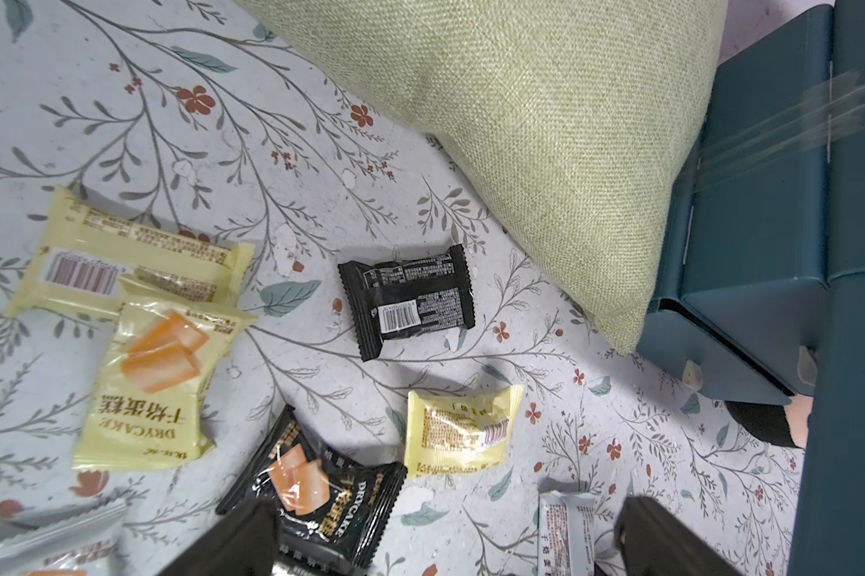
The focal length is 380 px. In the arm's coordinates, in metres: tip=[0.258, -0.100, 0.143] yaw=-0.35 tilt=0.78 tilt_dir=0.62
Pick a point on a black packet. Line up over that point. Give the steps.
Black packet: at (408, 301)
Where the gripper would land: (336, 433)
Error right in the image ~ 0.035 m
Error up in the image ~ 0.071 m
Image right, in the arm's axes = (cos(yaw), sin(yaw)) = (cos(-0.35), sin(-0.35)) = (0.939, -0.343)
Image up, in the arm's axes = (-sin(yaw), cos(yaw)) = (0.343, 0.939)
Move = error right * image right + error up * image up = 0.035 * (0.939, -0.343) + 0.071 * (0.343, 0.939) = (0.057, 0.055) m
Goal = tip + move = (0.258, -0.100) + (0.057, 0.055) = (0.315, -0.045) m
Distance to move = sqrt(0.057**2 + 0.055**2) = 0.079 m
Already lined up (within 0.02 m)? 0.079 >= 0.02, so no
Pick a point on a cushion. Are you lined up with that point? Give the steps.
Cushion: at (529, 112)
Where the gripper would land: (336, 433)
Error right in the image ~ 0.057 m
Error up in the image ~ 0.142 m
Image right, in the arm's axes = (cos(yaw), sin(yaw)) = (cos(-0.35), sin(-0.35)) = (0.939, -0.343)
Image up, in the arm's axes = (-sin(yaw), cos(yaw)) = (0.343, 0.939)
Move = error right * image right + error up * image up = 0.057 * (0.939, -0.343) + 0.142 * (0.343, 0.939) = (0.102, 0.114) m
Goal = tip + move = (0.258, -0.100) + (0.102, 0.114) = (0.360, 0.014) m
Distance to move = sqrt(0.102**2 + 0.114**2) = 0.153 m
Lined up (within 0.02 m)? 0.153 >= 0.02, so no
